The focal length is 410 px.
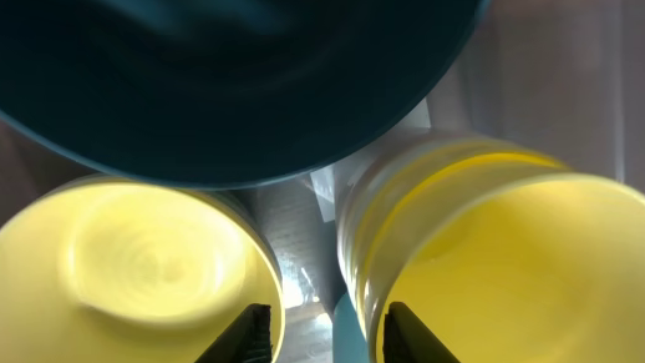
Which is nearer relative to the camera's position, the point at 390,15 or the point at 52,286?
the point at 390,15

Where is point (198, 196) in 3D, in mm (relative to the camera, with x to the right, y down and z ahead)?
(-47, 6, 152)

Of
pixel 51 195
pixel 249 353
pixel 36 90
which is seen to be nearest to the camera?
pixel 249 353

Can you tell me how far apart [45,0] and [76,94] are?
0.141 feet

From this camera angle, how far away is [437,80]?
0.402 ft

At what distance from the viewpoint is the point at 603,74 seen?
9.19 inches

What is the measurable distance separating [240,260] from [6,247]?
0.322 ft

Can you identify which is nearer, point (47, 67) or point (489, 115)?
point (47, 67)

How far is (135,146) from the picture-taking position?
0.128m

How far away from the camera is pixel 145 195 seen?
189 millimetres

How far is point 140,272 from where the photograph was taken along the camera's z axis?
20.4cm

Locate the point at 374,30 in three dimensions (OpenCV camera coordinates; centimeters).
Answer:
(2.0, -6.0, 16.0)

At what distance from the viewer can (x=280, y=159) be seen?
5.13 inches

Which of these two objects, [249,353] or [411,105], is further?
[411,105]

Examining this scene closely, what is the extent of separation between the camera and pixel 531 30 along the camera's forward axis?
0.220 meters

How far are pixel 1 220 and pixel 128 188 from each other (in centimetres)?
8.8

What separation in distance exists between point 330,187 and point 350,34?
88 millimetres

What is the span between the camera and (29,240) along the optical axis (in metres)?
0.162

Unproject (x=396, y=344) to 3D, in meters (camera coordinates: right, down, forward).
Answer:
(0.013, 0.029, 0.073)

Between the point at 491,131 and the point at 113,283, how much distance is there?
8.68 inches

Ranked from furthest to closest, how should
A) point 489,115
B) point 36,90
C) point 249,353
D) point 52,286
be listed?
1. point 489,115
2. point 52,286
3. point 36,90
4. point 249,353

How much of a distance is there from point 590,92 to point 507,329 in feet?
0.560

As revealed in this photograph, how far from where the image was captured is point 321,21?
175 mm
